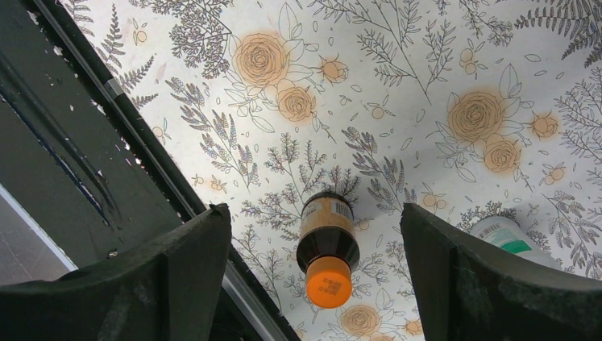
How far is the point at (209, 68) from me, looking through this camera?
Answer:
0.268 m.
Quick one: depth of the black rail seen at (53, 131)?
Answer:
0.292 m.
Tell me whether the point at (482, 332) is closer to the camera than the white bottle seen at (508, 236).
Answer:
Yes.
